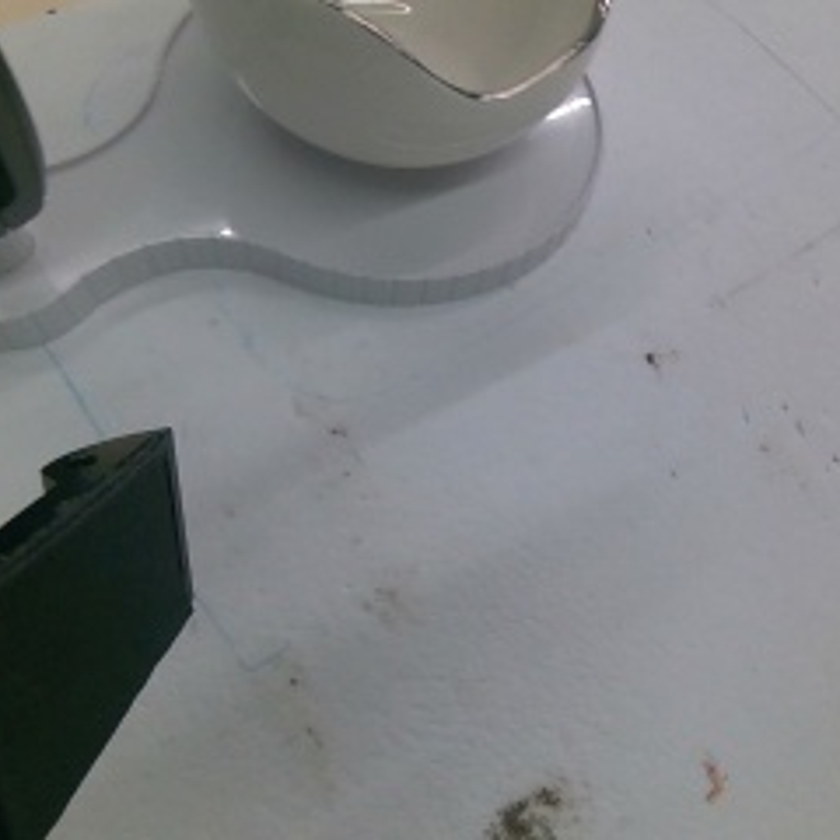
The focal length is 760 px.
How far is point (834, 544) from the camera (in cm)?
25.6
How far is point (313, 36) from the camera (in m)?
0.202
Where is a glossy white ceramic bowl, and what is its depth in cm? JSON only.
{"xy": [404, 68], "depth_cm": 20.4}
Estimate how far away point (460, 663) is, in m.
0.219
